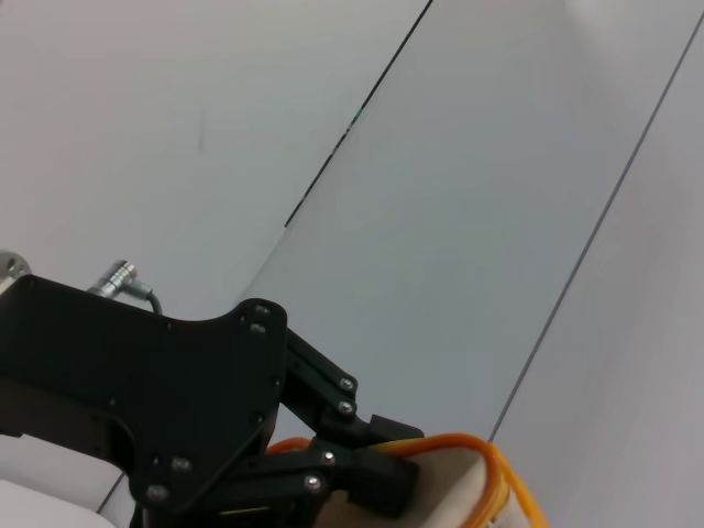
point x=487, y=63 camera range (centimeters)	83.0
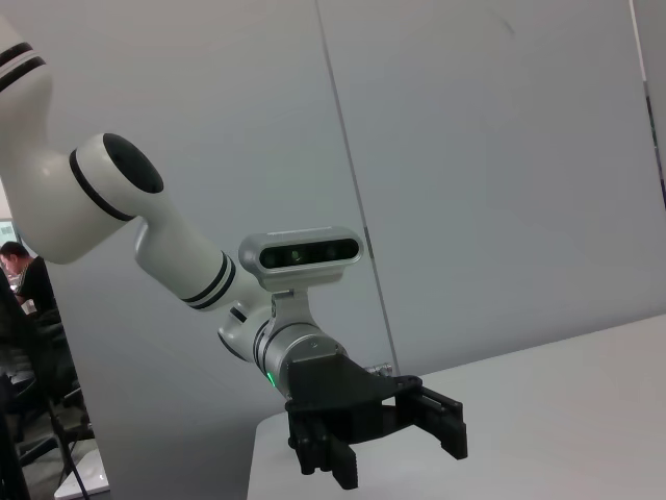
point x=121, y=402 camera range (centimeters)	84.7
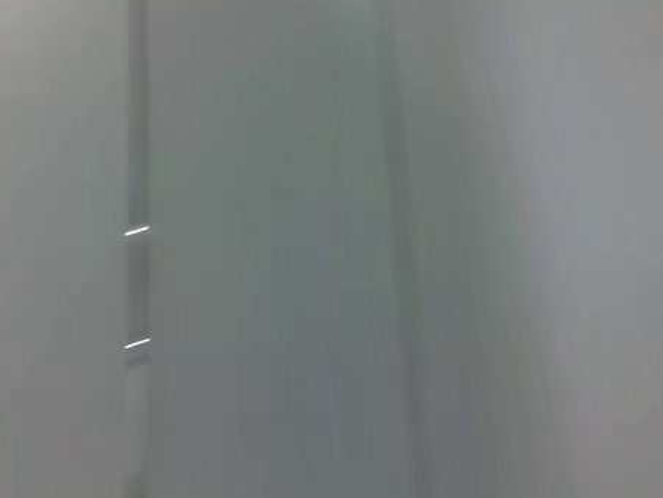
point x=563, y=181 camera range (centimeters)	54.0
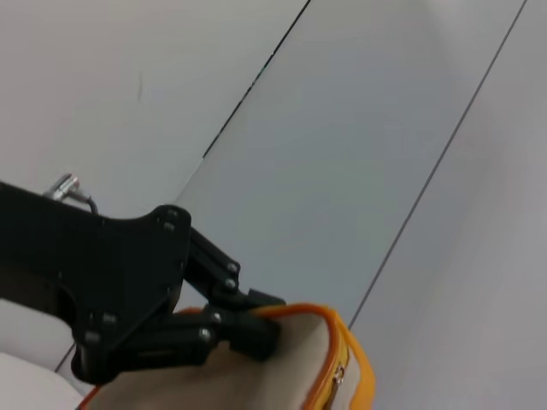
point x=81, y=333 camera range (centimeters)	18.2
